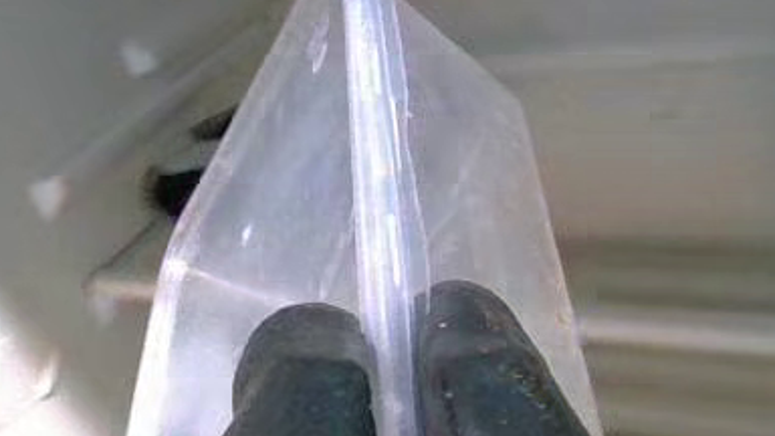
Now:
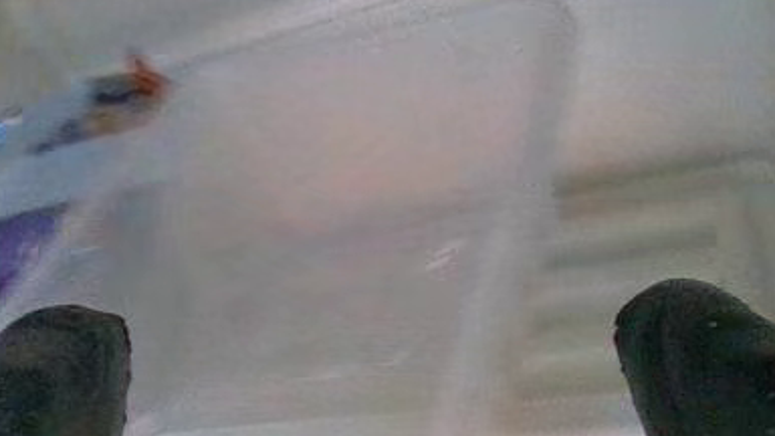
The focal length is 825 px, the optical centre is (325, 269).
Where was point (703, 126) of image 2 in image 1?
out of view
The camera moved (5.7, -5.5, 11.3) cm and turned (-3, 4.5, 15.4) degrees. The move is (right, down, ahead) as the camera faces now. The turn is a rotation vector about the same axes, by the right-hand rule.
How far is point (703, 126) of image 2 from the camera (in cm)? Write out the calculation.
In image 1: out of view, so can't triangulate
Depth by eye: about 34.8 cm
